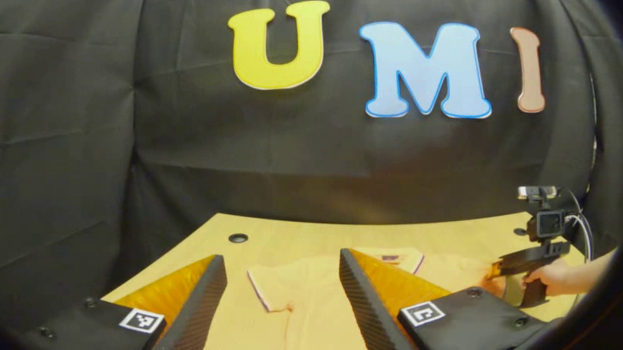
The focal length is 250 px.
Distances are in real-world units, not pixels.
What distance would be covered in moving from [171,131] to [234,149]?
30.2 cm

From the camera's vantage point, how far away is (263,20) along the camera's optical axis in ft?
2.265

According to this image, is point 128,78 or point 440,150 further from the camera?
point 128,78

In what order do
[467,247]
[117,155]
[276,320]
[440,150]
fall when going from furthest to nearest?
[117,155], [440,150], [467,247], [276,320]

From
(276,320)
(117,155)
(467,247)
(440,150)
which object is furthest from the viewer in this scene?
(117,155)

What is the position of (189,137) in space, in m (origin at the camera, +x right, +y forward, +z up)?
(-0.460, 0.835, 0.156)

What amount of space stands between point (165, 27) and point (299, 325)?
1.272 metres

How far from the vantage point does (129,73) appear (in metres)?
0.812

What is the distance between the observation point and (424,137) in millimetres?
690

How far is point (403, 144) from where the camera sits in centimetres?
71.3

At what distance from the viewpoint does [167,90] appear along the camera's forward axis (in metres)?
0.812

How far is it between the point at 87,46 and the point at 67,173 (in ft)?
2.035

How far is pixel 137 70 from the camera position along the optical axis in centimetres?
81.3

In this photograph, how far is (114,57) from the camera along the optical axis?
2.319ft

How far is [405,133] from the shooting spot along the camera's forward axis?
2.304 ft

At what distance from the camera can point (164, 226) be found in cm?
97.4

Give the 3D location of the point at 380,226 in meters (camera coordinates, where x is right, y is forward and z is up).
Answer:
(0.229, 0.772, -0.192)

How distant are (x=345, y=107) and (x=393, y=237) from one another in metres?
0.472

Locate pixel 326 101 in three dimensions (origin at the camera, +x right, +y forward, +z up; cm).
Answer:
(5.2, 72.6, 25.4)

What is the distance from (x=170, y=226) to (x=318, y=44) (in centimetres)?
104.5

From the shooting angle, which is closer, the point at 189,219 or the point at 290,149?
the point at 290,149

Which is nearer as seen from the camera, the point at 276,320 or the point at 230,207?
the point at 276,320

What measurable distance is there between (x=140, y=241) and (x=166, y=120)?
2.289ft
